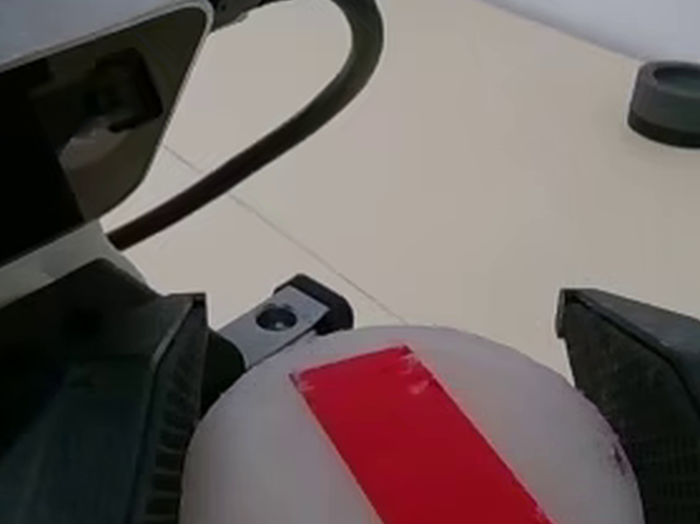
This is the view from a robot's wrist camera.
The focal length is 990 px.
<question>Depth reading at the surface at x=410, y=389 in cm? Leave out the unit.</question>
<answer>8.6</answer>
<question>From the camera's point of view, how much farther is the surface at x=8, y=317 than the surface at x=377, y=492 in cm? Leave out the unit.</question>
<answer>5.7</answer>
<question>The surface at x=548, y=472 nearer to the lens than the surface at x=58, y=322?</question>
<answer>Yes.</answer>
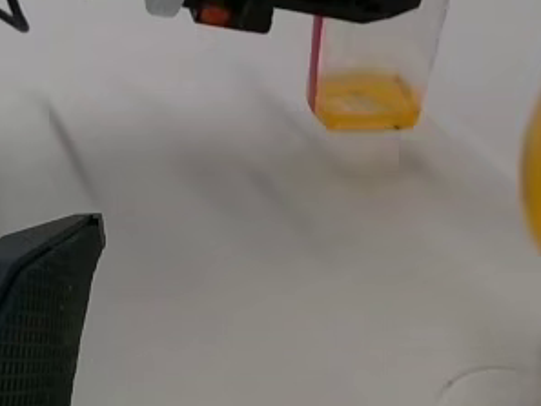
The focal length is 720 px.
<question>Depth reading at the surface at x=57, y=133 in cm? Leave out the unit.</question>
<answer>37.5</answer>
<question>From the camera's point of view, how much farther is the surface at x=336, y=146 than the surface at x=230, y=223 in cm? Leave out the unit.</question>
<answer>5.4</answer>
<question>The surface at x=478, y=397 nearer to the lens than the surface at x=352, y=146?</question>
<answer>Yes.</answer>
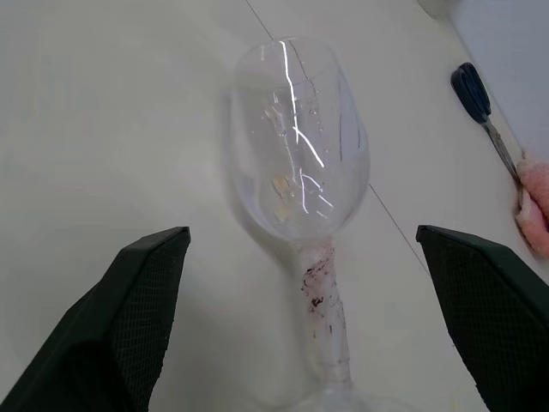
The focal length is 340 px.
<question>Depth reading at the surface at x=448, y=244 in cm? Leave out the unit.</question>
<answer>8.5</answer>
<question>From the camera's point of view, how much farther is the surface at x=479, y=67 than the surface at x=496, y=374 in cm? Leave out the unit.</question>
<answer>44.2</answer>
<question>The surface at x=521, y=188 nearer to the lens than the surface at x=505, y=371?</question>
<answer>No.</answer>
